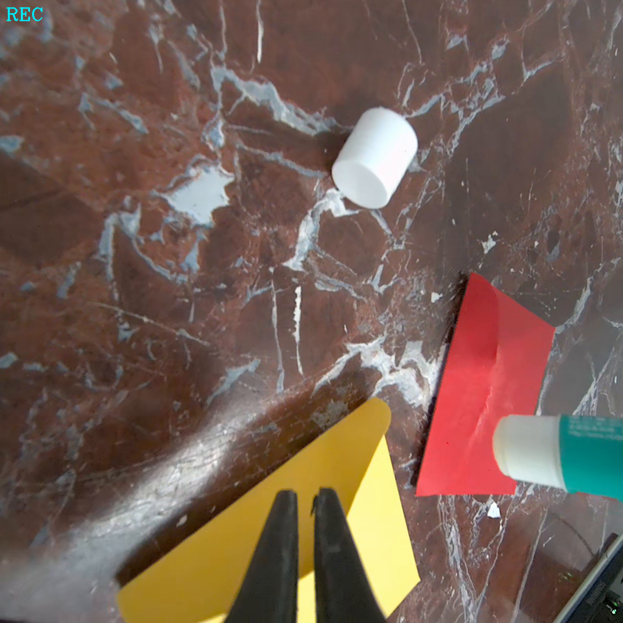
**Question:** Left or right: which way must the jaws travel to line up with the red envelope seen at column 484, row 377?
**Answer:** From what I can see, right.

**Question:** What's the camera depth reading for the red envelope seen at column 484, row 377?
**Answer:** Roughly 19.3 centimeters.

